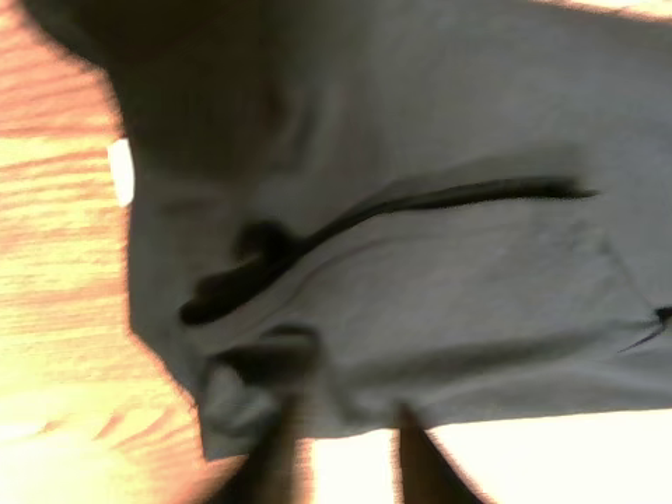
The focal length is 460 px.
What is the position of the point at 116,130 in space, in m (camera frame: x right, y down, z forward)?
(-0.079, -0.044, 0.166)

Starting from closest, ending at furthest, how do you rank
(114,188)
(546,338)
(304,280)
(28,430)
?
(114,188) → (304,280) → (546,338) → (28,430)

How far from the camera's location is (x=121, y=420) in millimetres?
263

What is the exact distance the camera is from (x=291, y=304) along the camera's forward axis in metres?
0.207

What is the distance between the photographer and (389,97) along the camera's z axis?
161mm

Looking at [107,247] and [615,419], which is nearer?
[107,247]

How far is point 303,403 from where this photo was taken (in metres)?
0.249

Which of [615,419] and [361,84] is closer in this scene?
[361,84]

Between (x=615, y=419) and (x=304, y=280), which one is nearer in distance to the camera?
(x=304, y=280)

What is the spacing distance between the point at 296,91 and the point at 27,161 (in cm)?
10.5

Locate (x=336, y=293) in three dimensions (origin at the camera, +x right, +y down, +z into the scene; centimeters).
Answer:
(0.0, 1.9, 20.5)

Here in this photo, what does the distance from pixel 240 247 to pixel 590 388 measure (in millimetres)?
215

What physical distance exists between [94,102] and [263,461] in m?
0.146

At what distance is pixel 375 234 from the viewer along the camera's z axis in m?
0.189

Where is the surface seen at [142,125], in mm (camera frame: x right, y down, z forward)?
(-69, -45, 165)

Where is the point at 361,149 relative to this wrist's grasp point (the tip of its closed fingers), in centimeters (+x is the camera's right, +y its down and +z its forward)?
(0.8, -7.2, 7.3)

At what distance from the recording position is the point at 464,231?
0.189 metres

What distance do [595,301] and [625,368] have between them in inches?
2.47

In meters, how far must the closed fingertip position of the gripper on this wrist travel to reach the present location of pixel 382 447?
0.214

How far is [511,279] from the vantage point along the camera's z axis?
205 millimetres

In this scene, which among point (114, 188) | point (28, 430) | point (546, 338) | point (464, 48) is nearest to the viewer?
point (464, 48)

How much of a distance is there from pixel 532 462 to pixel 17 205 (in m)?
0.328

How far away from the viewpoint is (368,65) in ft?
0.506

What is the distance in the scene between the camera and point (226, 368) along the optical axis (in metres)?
0.227

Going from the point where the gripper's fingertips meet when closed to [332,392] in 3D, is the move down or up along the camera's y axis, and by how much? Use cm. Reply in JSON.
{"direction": "down", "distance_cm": 4.2}

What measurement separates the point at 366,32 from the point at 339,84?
1.9 cm

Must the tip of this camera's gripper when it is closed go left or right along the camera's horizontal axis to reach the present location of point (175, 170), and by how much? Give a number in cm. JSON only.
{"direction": "left", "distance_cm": 6.2}
